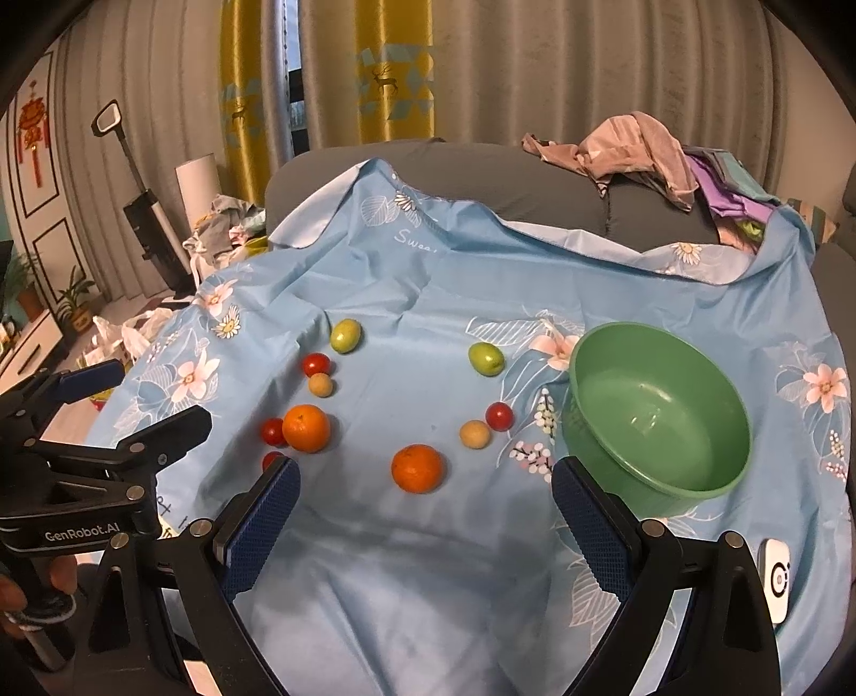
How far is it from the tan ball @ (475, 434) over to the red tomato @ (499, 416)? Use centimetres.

~3.0cm

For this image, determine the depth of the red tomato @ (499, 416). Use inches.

Depth: 11.8in.

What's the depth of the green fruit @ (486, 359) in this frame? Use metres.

Looks like 0.355m.

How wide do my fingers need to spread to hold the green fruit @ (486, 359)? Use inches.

About 1.7in across.

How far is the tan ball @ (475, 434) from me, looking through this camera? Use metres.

Its depth is about 0.290m.

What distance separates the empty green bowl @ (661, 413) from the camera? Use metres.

About 0.303m.

